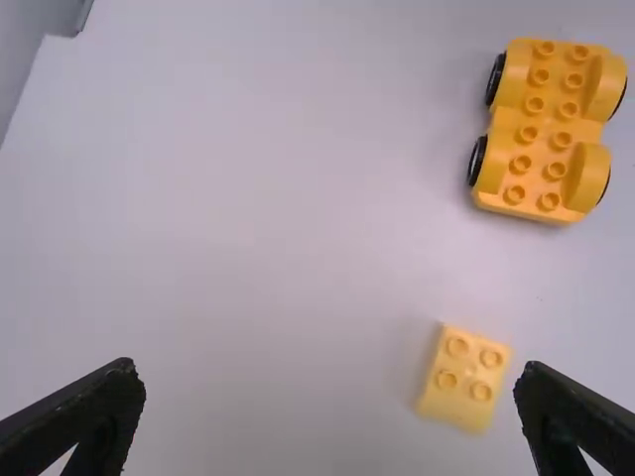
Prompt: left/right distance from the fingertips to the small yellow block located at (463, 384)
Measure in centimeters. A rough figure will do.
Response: right by 6

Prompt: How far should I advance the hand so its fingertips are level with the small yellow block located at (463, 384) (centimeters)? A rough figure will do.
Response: 6

